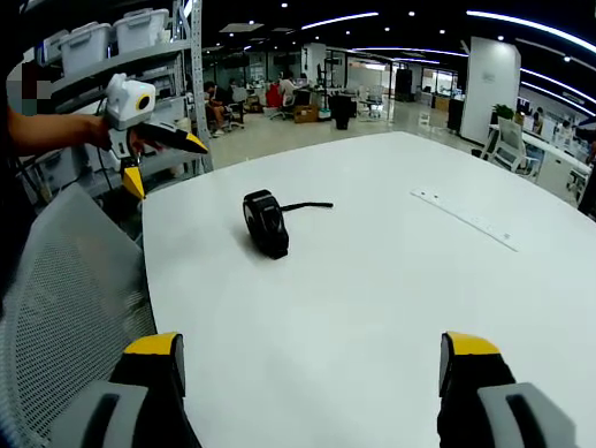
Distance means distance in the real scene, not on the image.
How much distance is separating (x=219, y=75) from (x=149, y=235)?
20.904 feet

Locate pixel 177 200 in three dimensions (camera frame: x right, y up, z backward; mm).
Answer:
(-295, 55, -545)

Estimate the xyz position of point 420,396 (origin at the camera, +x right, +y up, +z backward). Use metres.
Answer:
(0.120, -0.176, -0.178)

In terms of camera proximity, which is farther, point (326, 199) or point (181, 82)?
point (181, 82)

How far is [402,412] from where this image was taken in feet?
0.549

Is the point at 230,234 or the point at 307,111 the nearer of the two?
the point at 230,234

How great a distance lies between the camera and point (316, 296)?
0.305 m

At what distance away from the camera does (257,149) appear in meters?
3.341

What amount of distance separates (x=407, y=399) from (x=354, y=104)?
5.168 metres

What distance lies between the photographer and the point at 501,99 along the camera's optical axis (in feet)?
10.457

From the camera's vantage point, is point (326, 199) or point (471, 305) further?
point (326, 199)

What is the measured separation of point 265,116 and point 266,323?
5573 millimetres

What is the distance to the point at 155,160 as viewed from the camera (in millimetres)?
984

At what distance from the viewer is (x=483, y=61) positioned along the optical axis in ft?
10.362

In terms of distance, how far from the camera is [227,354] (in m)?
0.237

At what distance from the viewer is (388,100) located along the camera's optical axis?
5320 mm

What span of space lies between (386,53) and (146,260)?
706.9 cm

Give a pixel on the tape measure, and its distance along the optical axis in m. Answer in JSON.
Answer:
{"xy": [267, 220], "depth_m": 0.346}
